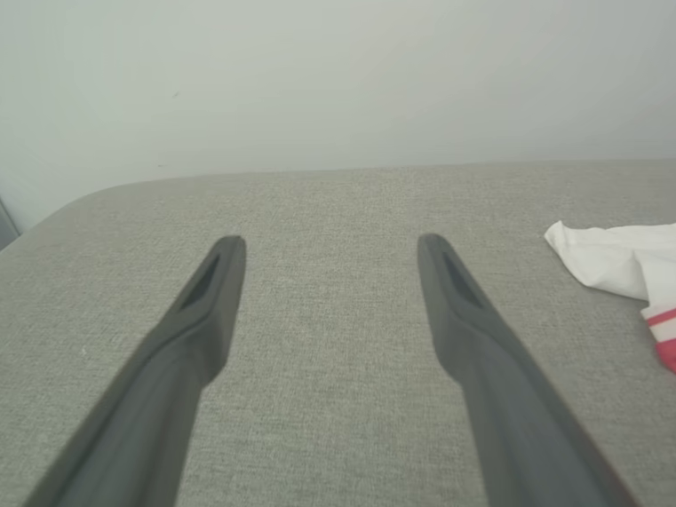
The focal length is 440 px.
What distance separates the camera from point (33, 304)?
31.6cm

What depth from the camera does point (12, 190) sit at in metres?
0.775

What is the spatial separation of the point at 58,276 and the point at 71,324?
0.249 feet

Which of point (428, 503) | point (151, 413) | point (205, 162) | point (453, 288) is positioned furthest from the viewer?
point (205, 162)

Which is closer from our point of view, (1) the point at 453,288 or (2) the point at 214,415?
(1) the point at 453,288

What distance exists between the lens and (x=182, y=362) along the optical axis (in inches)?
2.94

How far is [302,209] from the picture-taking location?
1.228 feet

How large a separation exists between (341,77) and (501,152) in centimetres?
24.7

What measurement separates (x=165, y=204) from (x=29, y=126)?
0.449m

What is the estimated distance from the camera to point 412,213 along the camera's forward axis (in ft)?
1.131

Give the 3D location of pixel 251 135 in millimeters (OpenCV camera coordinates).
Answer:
(-130, -177, 638)

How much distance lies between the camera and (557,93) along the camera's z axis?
0.538 meters

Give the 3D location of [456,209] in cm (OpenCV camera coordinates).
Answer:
(9.4, -3.5, 34.2)

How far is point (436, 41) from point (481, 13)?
61 millimetres

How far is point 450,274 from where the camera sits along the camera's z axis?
0.297ft

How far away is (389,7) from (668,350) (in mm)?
473

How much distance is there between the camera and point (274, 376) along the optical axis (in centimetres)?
23.1

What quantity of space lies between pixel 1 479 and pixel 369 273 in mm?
217

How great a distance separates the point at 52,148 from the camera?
70.5 cm

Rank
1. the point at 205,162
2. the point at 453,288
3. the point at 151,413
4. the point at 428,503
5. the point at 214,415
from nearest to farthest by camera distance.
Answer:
the point at 151,413
the point at 453,288
the point at 428,503
the point at 214,415
the point at 205,162

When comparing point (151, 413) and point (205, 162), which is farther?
point (205, 162)

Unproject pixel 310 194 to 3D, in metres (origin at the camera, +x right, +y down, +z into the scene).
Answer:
(-0.026, -0.055, 0.401)
